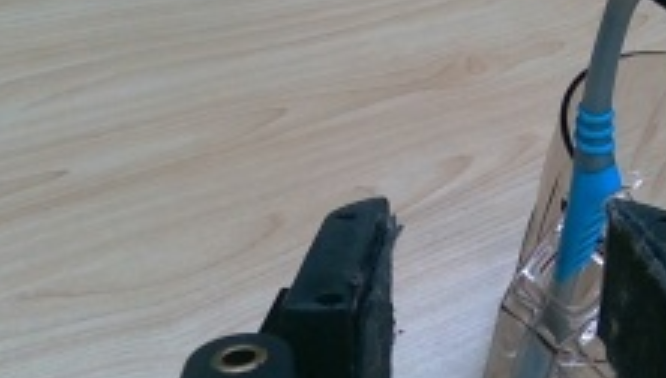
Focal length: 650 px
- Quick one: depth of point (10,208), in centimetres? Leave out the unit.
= 28.6
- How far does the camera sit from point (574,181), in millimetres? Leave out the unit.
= 142
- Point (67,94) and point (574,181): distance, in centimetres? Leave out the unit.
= 26.2
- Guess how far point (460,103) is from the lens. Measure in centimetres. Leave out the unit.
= 32.6
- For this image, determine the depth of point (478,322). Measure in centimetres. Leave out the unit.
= 24.4
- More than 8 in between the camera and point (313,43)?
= yes
